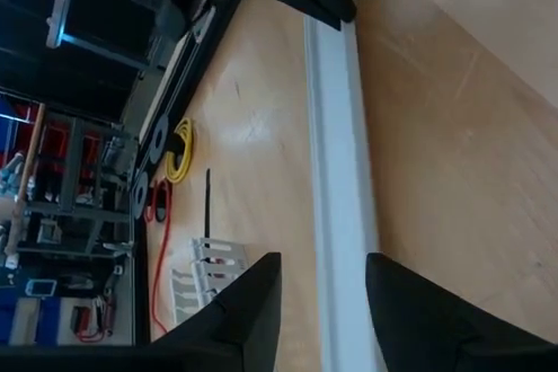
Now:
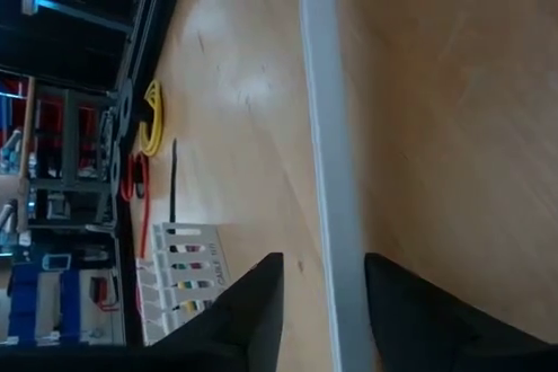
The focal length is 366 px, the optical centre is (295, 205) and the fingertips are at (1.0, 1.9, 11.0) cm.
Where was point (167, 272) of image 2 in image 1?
[204, 279]
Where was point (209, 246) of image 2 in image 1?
[238, 261]
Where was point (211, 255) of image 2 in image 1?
[240, 269]
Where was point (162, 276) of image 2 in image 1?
[200, 282]
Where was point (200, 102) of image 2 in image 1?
[233, 139]
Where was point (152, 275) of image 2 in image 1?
[183, 284]
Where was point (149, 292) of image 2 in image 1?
[180, 299]
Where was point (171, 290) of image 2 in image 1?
[208, 294]
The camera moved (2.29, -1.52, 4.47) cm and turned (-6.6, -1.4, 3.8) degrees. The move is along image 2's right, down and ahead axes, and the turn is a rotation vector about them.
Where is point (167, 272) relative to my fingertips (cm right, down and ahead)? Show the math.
In image 1: (204, 279)
Lens distortion: small
Corrected for the turn = (204, 279) rotated by (6.6, 1.4, -3.8) degrees = (219, 241)
Disparity in x = 219 - 167 = 52 px
Pixels from centre = 219 - 295 = -76 px
Depth = (focal length × move right - pixels from centre × move ahead) / disparity = (366 × 2.29 - (-76) × 4.47) / 52 = (838.14 - (-339.72)) / 52 = 1177.86 / 52 = 22.7 cm
Right of the camera = (x - centre x) × depth / focal length = (167 - 295) × 22.7 / 366 = -7.9 cm
Down from the camera = (y - centre y) × depth / focal length = (272 - 205) × 22.7 / 366 = 4.2 cm
From the fingertips = (right, down, depth) - fingertips = (-7.9, 4.2, 22.7) - (1.0, 1.9, 11.0) = (-8.9, 2.3, 11.7) cm
Between the fingers? no
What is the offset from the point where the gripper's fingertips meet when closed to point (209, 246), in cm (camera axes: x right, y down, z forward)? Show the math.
In image 1: (238, 261)
Lens distortion: small
Corrected for the turn = (238, 261) rotated by (6.6, 1.4, -3.8) degrees = (250, 222)
Disparity in x = 250 - 209 = 41 px
Pixels from centre = 250 - 295 = -45 px
Depth = (focal length × move right - pixels from centre × move ahead) / disparity = (366 × 2.29 - (-45) × 4.47) / 41 = (838.14 - (-201.15)) / 41 = 1039.29 / 41 = 25.3 cm
Right of the camera = (x - centre x) × depth / focal length = (209 - 295) × 25.3 / 366 = -5.9 cm
Down from the camera = (y - centre y) × depth / focal length = (246 - 205) × 25.3 / 366 = 2.8 cm
From the fingertips = (right, down, depth) - fingertips = (-5.9, 2.8, 25.3) - (1.0, 1.9, 11.0) = (-6.9, 0.9, 14.3) cm
Between the fingers? no
